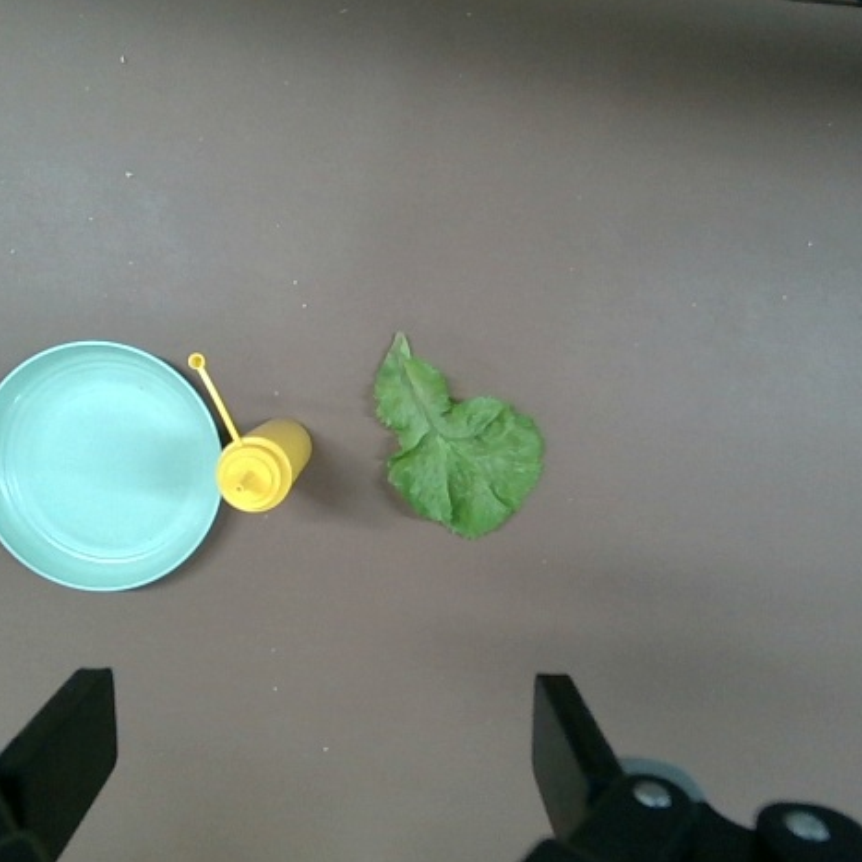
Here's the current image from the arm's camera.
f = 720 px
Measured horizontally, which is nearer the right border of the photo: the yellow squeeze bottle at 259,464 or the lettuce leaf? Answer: the lettuce leaf
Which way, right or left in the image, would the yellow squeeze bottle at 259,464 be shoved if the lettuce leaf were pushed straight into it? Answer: left
